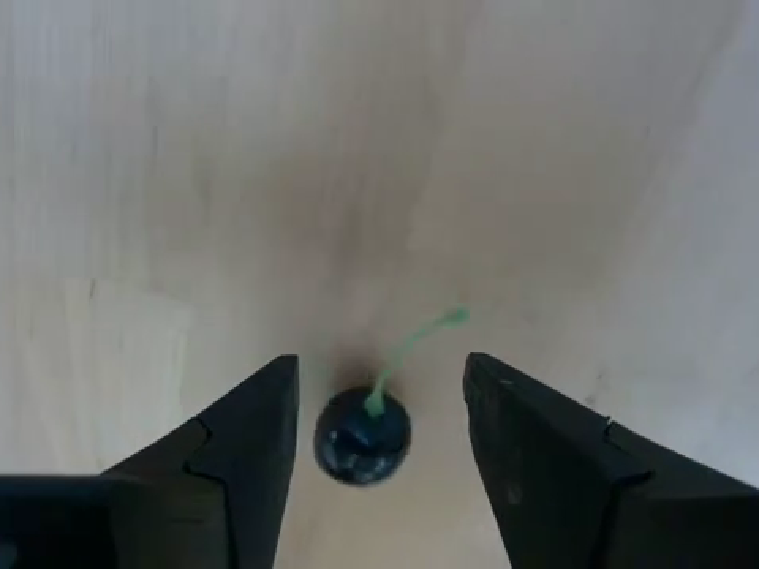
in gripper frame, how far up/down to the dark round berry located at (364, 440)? Down 23 mm
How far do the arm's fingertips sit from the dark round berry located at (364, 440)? Approximately 25 mm
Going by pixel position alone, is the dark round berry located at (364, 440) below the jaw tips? Yes
